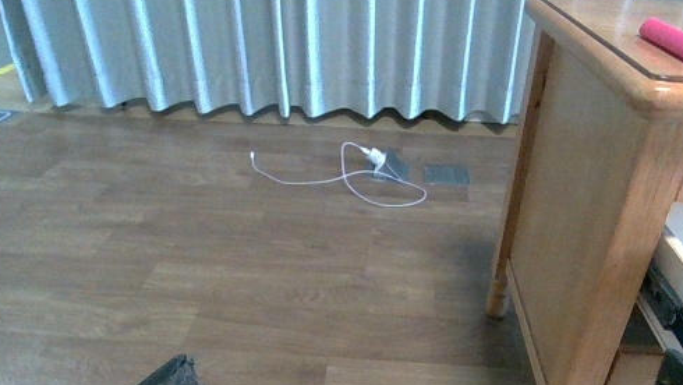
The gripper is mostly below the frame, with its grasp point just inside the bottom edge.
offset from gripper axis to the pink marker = 22.2 cm right / 0.6 cm up
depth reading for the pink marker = 41.9 cm
